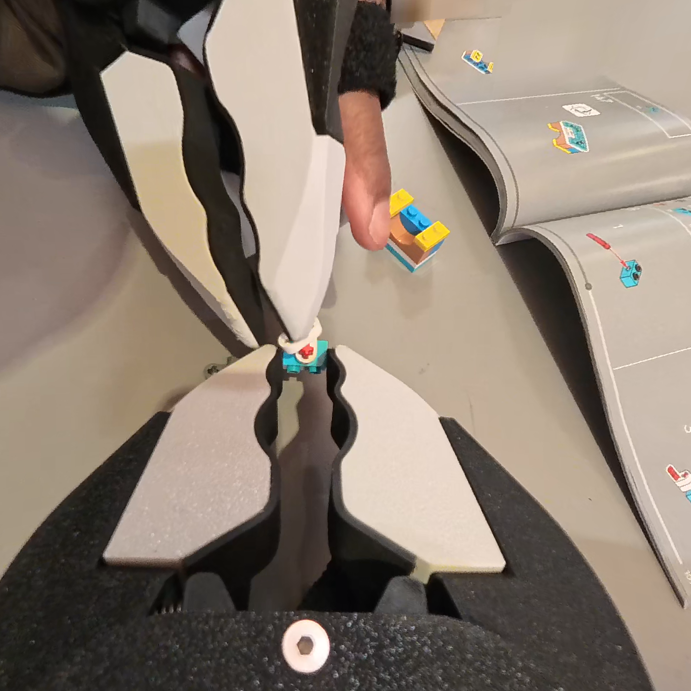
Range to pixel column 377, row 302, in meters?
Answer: Pixel column 377, row 302 has a depth from the camera of 0.19 m.
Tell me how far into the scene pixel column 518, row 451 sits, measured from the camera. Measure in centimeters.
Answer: Looking through the camera, pixel column 518, row 451 is about 18 cm away.
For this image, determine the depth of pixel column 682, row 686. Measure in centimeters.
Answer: Pixel column 682, row 686 appears at a camera distance of 15 cm.
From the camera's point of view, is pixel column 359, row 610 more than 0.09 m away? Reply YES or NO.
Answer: YES
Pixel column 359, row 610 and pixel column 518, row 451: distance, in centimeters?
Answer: Measured point to point, pixel column 359, row 610 and pixel column 518, row 451 are 9 cm apart.
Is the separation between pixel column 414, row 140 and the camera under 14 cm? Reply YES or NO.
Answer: NO
